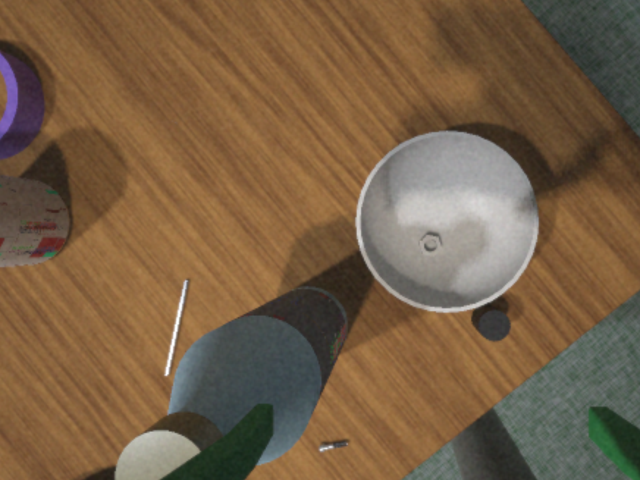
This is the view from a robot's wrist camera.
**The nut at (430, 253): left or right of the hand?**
right

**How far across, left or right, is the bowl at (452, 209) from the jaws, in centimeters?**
right by 4.3 centimeters

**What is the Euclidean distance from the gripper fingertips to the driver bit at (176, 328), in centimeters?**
28.8 centimeters

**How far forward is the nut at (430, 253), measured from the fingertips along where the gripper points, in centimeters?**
20.2 centimeters

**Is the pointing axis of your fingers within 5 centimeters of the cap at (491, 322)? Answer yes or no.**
no

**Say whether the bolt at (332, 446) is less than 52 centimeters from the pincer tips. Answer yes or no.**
yes

